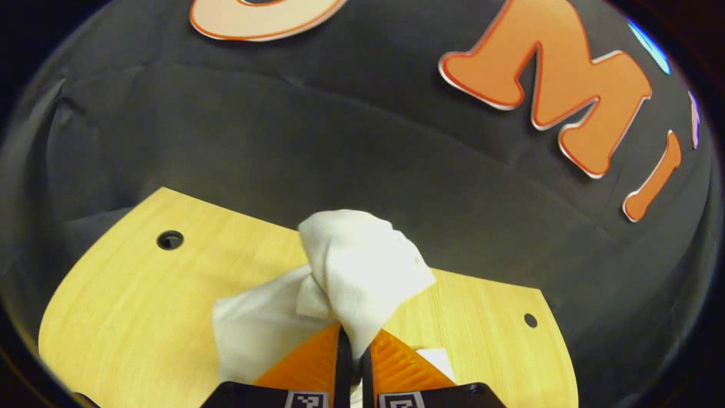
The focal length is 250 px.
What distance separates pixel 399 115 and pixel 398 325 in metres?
0.391

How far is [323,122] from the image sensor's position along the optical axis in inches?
13.07

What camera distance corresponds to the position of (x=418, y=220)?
16.97 inches

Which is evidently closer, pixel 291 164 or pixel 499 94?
pixel 499 94

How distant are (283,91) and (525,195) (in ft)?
1.445

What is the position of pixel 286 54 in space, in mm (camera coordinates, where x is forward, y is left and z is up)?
(264, 100, 231)

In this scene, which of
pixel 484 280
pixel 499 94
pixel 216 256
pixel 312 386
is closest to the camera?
pixel 312 386

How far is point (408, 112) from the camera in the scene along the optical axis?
12.23 inches

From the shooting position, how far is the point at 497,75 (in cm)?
24.8

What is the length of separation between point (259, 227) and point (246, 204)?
2.46 inches

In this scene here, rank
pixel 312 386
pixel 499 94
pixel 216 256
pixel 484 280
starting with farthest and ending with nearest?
1. pixel 484 280
2. pixel 216 256
3. pixel 499 94
4. pixel 312 386

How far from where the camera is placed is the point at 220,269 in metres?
0.356

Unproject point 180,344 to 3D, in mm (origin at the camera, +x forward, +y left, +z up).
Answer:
(219, 256, -220)

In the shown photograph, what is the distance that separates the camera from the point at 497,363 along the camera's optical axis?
331 millimetres

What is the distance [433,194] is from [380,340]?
0.313 m

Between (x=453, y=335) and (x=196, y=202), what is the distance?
625mm

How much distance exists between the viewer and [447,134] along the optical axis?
0.326m

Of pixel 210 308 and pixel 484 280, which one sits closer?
pixel 210 308

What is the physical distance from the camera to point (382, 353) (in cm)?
10.1

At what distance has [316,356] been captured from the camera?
0.093m

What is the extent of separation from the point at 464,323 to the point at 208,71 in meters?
0.697

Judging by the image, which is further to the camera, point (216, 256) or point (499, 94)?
point (216, 256)

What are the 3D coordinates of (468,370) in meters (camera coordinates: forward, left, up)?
(0.310, -0.193, -0.330)
